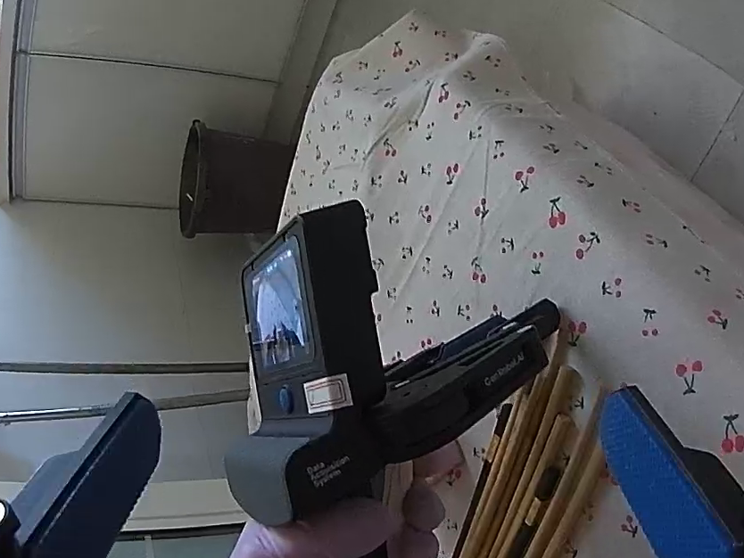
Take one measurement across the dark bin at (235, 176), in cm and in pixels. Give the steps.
Real span ≈ 21.3 cm
Opposite edges: (219, 232), (242, 137)
Span in the image = √((242 − 219)² + (232 − 137)²) = 98 px
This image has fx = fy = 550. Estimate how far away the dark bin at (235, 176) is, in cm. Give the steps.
Depth = focal length × real span / span in the image = 550 × 21.3 / 98 = 119.5 cm
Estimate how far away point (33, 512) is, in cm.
6.8
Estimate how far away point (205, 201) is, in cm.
109.3
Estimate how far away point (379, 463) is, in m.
0.184
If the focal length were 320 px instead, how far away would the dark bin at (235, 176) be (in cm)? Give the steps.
Depth = focal length × real span / span in the image = 320 × 21.3 / 98 = 69.6 cm
